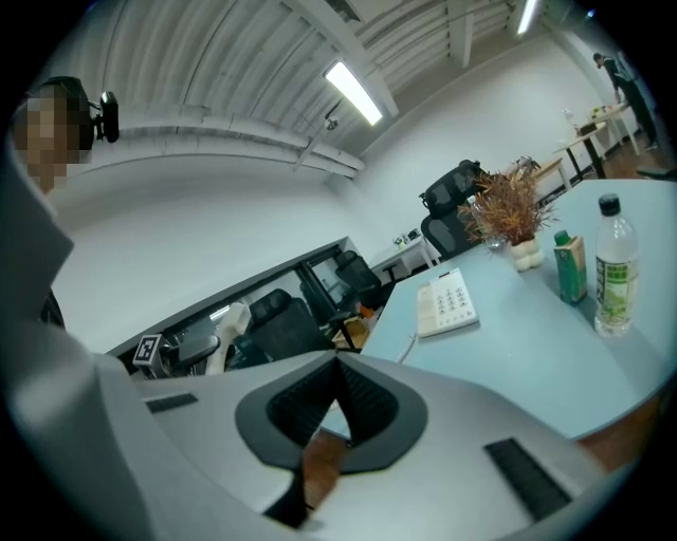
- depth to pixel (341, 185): 3.00 m.
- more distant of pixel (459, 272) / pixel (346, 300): Pixel (346, 300).
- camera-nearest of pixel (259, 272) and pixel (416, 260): Pixel (259, 272).
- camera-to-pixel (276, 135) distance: 1.19 m.
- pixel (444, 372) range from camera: 0.25 m.
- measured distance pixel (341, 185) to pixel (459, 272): 3.10 m.
